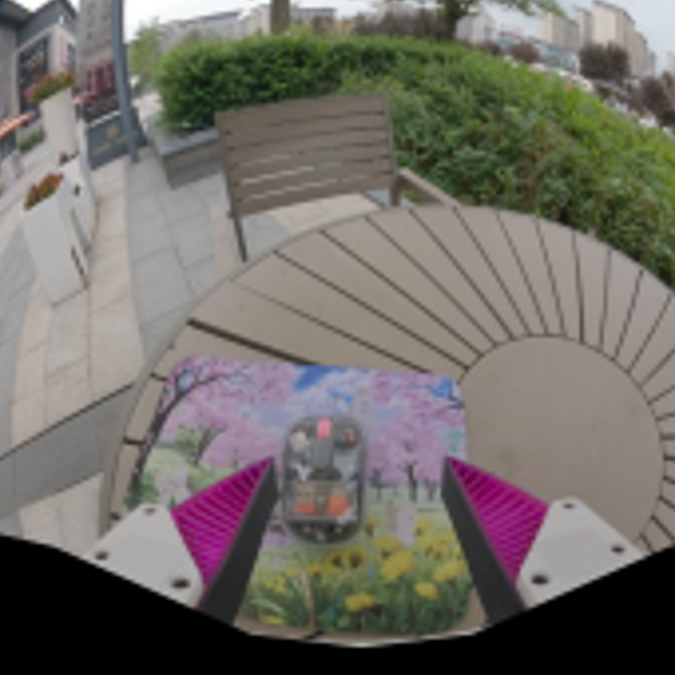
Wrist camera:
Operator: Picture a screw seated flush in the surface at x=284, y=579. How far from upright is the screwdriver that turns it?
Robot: 0°
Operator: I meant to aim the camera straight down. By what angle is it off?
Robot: 42°
